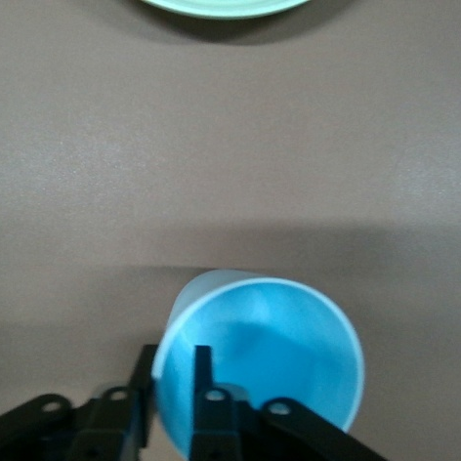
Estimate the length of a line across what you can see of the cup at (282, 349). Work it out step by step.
True size ≈ 8.2 cm
Opposite edges: (153, 373), (356, 336)
Apparent size = sqrt((356 - 153)^2 + (373 - 336)^2) = 206 px
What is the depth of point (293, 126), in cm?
21.0
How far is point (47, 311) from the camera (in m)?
0.221
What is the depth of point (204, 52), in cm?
20.7
